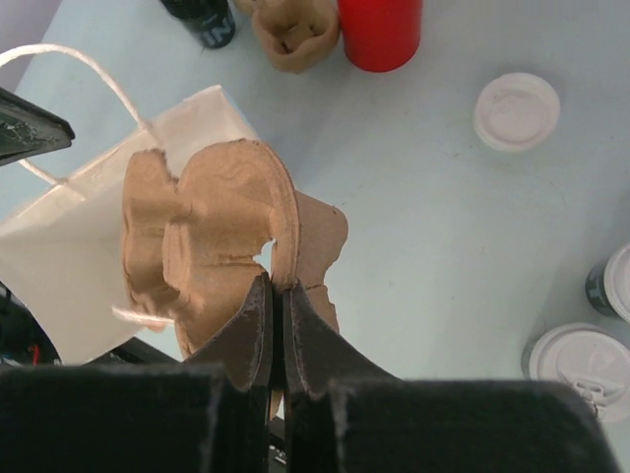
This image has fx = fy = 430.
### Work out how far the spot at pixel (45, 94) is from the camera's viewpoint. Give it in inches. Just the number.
27.3

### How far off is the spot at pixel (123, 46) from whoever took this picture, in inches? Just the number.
26.9

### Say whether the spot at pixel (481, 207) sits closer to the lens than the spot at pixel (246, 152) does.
No.

